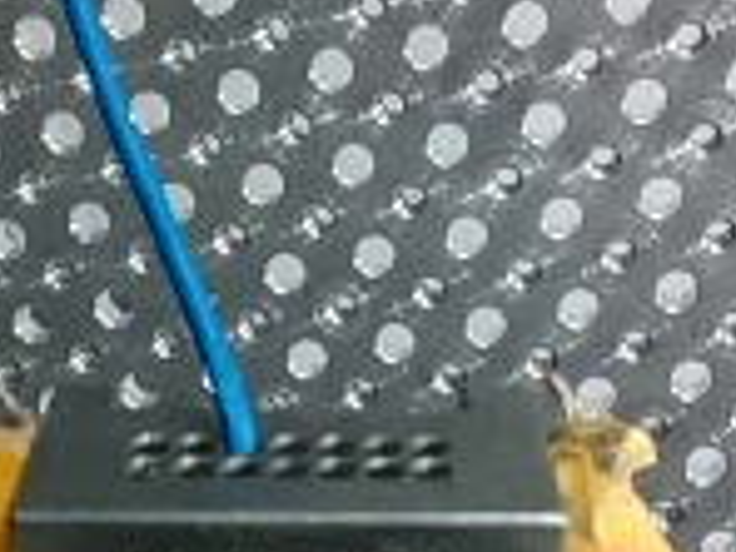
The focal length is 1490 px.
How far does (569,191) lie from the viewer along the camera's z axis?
0.314 metres

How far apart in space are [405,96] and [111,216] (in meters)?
0.069

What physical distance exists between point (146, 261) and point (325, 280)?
1.58 inches

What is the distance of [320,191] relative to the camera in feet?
1.049

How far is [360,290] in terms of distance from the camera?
0.325 meters

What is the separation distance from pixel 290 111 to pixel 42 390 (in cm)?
8.8

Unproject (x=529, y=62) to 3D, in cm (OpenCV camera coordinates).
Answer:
(3.2, -4.3, 30.8)

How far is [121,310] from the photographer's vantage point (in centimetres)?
33.2

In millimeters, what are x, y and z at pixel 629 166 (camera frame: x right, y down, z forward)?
(53, -22, 311)

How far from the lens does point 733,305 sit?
0.316 m

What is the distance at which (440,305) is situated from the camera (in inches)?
12.75

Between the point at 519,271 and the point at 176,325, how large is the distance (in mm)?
77

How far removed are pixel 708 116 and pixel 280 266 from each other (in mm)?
94

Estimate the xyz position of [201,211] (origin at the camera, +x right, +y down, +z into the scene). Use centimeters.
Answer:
(-3.6, -1.4, 32.4)

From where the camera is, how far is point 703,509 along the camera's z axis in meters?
0.330

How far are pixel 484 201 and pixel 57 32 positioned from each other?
0.097 m

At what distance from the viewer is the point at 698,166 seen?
0.309 metres

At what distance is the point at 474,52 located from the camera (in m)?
0.309
